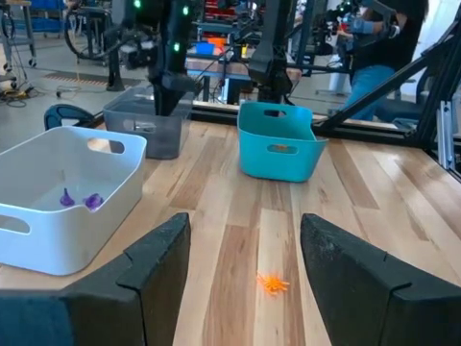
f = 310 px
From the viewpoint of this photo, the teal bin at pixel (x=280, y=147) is 49 centimetres away.
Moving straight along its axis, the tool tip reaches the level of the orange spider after 16 centimetres.
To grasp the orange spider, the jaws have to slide right.
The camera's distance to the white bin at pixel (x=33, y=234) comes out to 28 centimetres.
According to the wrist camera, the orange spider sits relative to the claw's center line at 16 centimetres down.
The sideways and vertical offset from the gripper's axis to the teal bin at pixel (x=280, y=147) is 8 centimetres right and 7 centimetres down.
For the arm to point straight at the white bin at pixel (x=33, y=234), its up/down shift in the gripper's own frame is 9 centimetres down.
